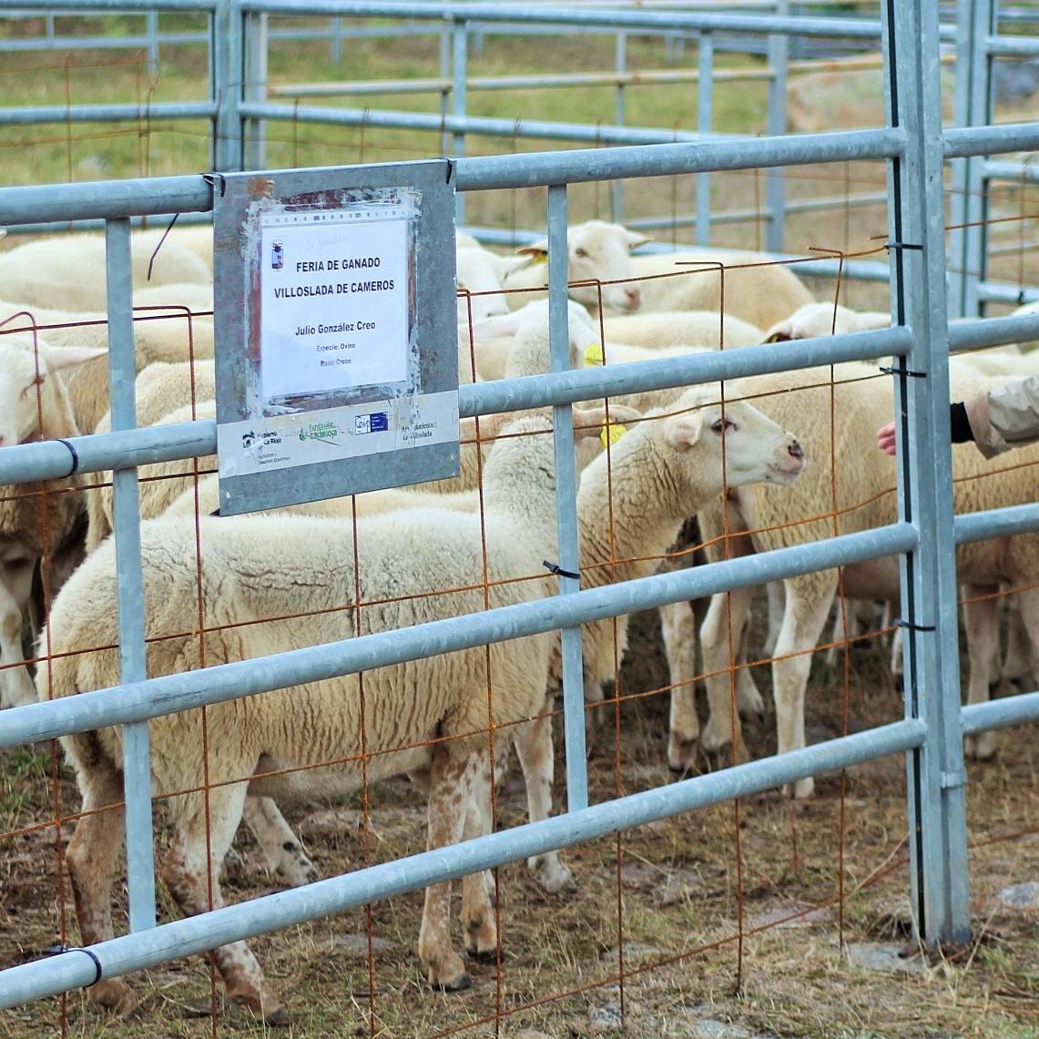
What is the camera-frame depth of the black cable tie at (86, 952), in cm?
531.6
